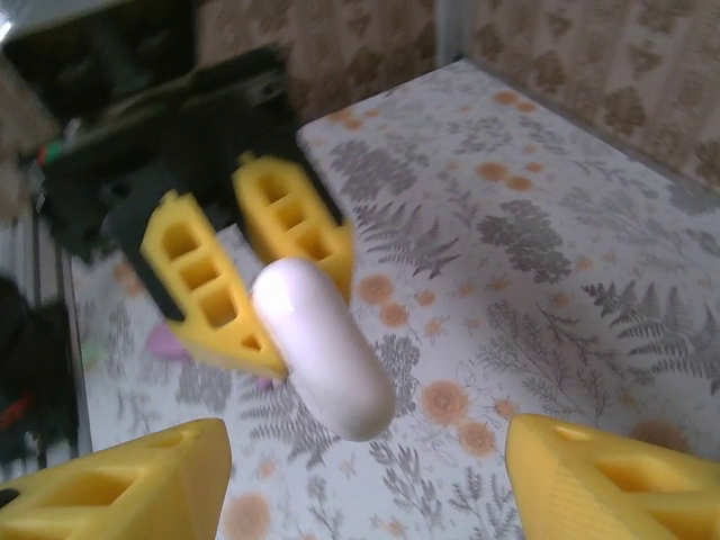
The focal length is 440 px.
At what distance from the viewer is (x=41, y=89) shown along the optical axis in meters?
0.152

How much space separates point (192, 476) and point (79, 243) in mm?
114

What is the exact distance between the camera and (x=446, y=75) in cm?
75.7

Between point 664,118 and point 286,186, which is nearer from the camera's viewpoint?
point 286,186

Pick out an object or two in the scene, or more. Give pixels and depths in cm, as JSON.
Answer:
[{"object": "case", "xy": [321, 343], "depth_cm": 12.0}]

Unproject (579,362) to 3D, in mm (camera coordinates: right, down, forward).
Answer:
(201, 86, 404)

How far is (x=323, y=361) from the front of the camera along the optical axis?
0.119m

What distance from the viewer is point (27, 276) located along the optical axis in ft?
1.909

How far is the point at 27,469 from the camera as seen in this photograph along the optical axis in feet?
1.352

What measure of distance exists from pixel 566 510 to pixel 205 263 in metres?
0.111

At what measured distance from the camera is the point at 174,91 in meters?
0.150

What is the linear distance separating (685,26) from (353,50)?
0.476 metres

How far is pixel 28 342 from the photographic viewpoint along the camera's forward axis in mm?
425

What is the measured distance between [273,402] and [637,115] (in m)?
0.582

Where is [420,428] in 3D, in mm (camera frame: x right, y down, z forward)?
(50, 140, 388)

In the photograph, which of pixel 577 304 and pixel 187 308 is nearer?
pixel 187 308

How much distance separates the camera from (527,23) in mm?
673

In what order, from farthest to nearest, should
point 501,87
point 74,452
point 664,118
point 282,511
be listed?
point 501,87
point 664,118
point 74,452
point 282,511
